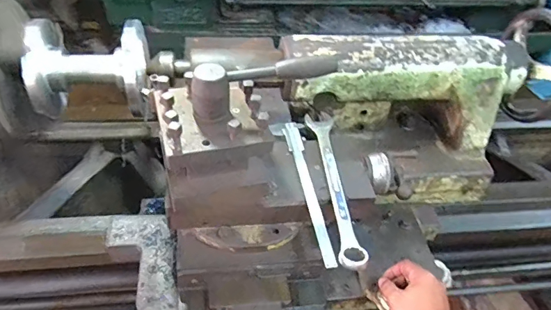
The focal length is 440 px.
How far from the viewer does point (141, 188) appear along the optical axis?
1049 mm

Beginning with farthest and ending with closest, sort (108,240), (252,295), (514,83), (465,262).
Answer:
(465,262), (514,83), (108,240), (252,295)

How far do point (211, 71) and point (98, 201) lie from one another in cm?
68.5

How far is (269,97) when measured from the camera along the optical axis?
0.921 meters

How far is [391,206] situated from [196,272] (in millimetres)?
394

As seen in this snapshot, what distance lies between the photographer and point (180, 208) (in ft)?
2.051

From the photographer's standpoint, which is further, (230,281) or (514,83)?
(514,83)

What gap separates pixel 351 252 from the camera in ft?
1.889

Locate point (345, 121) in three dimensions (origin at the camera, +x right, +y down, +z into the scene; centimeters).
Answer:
(13.8, -6.5, 86.7)

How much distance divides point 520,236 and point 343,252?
21.50 inches

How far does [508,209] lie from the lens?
0.900 m

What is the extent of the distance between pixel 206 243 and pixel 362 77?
38.7cm

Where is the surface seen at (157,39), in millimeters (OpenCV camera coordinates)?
(-581, -571, 2170)

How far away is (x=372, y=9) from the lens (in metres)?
2.333

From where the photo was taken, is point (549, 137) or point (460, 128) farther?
point (549, 137)

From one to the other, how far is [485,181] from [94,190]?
89.0cm

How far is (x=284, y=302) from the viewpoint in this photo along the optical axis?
2.115 ft

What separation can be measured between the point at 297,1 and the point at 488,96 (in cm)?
159.2

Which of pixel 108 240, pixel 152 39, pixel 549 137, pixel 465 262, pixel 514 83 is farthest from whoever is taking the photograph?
pixel 152 39

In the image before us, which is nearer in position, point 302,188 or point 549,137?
point 302,188

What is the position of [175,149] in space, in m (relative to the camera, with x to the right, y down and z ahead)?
(-0.124, -0.007, 0.548)

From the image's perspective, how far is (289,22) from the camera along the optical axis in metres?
2.347

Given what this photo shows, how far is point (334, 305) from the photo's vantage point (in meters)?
0.689
